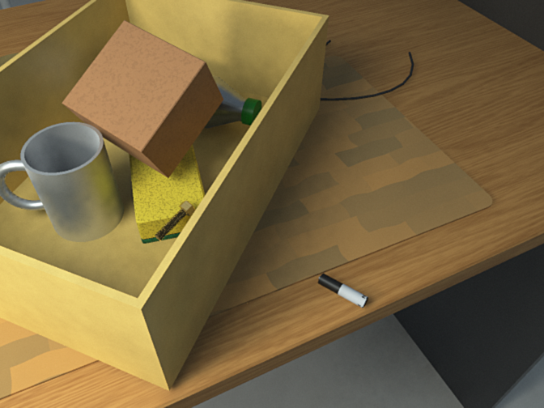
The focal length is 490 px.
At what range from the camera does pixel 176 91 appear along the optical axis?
15.92 inches

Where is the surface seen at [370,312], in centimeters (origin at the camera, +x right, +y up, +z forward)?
(8.4, -9.2, 42.5)

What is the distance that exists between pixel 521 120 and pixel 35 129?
0.558 metres

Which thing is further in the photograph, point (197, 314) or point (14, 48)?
point (14, 48)

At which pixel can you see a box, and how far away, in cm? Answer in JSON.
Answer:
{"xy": [146, 97], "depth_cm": 40.7}

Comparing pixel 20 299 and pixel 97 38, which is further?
pixel 97 38

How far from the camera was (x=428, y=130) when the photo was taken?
58.9cm

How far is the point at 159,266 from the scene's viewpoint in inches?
11.91

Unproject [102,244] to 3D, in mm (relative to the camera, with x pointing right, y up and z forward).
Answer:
(-161, -38, 460)

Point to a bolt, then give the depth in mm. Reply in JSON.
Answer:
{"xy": [176, 219], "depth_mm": 433}

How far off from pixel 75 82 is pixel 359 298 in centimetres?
39.1

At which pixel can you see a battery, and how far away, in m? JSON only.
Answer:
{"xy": [342, 290], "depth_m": 0.426}

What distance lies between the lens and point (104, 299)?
0.958 feet

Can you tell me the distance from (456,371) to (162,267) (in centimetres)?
107.5

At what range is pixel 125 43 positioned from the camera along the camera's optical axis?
0.425m

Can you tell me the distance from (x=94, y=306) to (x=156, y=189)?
175 millimetres

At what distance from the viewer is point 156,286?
11.58 inches

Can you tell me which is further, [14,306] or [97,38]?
[97,38]

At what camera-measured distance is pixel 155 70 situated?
0.413 m

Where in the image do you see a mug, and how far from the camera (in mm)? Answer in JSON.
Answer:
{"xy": [72, 193], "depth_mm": 414}

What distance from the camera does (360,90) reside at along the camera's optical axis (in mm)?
639
